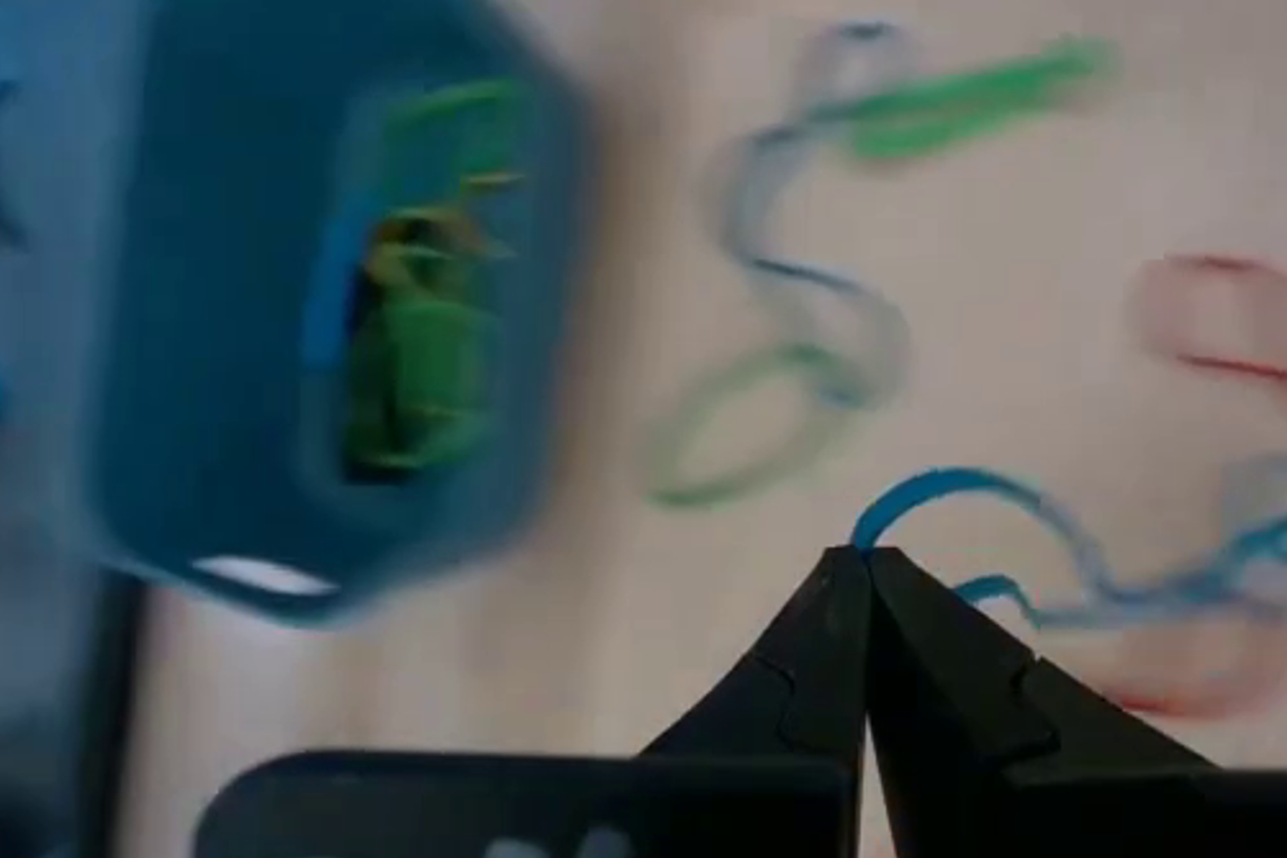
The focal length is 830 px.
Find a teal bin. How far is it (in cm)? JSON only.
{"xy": [355, 129], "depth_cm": 32.7}
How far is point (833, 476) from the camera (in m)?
0.256
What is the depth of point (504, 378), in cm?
26.8
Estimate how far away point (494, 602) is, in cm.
30.2
